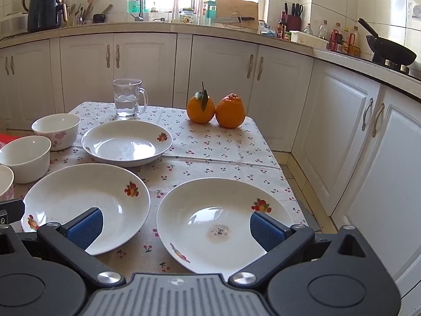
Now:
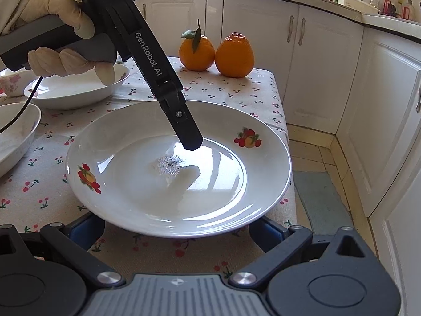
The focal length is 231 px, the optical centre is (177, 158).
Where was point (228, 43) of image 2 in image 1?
[228, 103]
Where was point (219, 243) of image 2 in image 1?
hidden
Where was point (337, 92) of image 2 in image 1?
[290, 117]
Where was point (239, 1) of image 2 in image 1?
[206, 43]
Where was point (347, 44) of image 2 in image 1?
[299, 75]
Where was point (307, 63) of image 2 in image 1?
[264, 95]
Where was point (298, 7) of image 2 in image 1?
[257, 47]
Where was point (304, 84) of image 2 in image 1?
[262, 113]
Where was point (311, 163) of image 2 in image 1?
hidden
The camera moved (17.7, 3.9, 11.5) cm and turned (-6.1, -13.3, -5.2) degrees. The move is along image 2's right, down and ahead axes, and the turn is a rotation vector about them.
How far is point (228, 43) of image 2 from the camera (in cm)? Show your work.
In image 1: (228, 103)
Lens distortion: too large to triangulate
Depth ≈ 39.8 cm
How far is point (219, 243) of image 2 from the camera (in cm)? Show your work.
In image 1: hidden, so can't triangulate
Depth ≈ 14.7 cm
